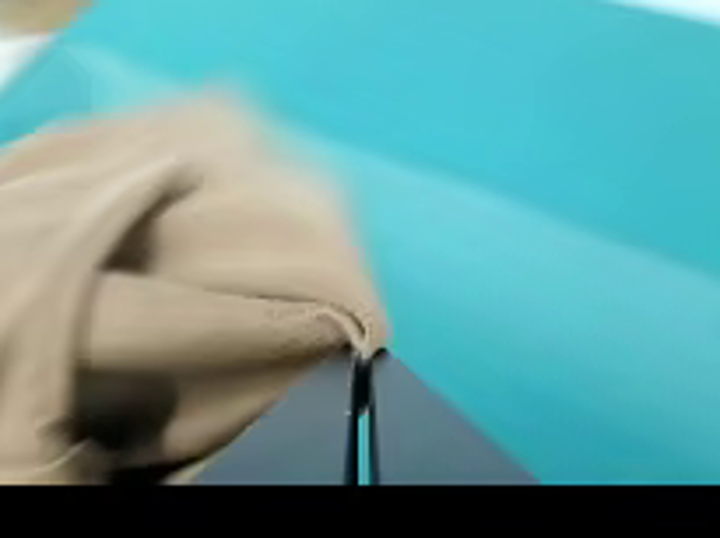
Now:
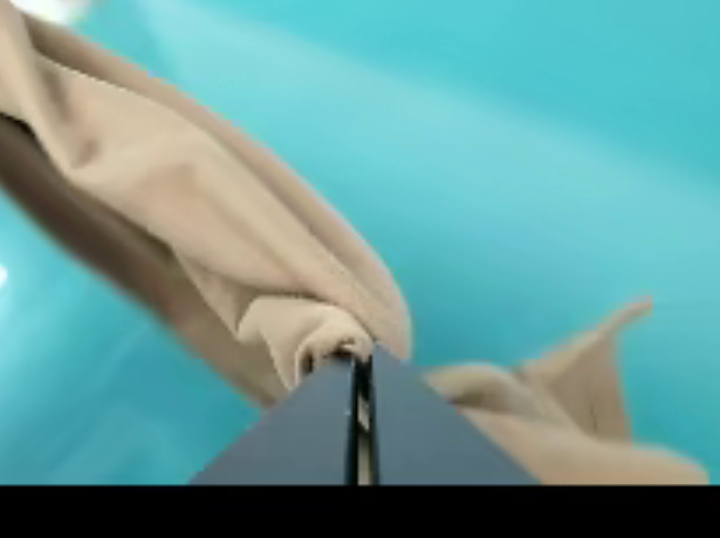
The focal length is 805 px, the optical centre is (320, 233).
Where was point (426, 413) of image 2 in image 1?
on the gripper
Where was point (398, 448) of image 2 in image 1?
on the gripper
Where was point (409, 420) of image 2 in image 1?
on the gripper
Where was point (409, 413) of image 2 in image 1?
on the gripper
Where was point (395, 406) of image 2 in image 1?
on the gripper
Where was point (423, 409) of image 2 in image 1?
on the gripper
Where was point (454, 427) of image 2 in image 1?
on the gripper
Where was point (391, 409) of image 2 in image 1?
on the gripper
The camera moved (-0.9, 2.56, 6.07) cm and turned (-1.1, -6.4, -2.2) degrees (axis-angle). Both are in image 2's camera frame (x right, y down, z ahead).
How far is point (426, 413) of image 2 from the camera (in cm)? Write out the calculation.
Same point in image 1: it moves with the camera, so can't triangulate
Estimated depth ≈ 15.2 cm
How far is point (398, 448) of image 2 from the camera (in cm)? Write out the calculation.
Same point in image 1: it moves with the camera, so can't triangulate
Estimated depth ≈ 14.0 cm
